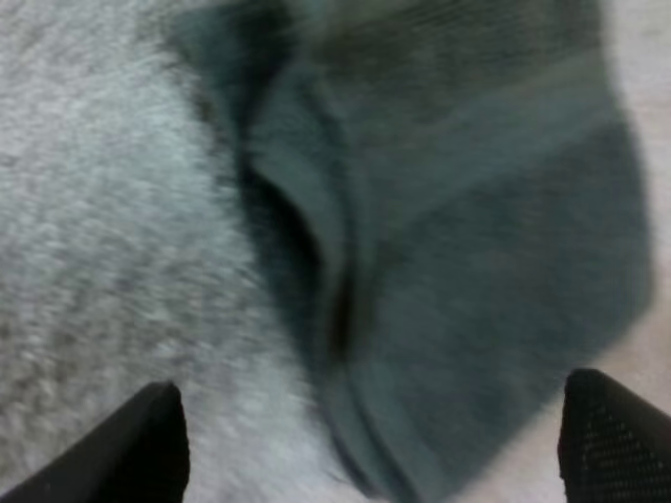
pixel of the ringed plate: Not visible.
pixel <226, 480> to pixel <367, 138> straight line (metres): 0.093
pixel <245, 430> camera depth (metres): 0.152
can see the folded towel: Yep.
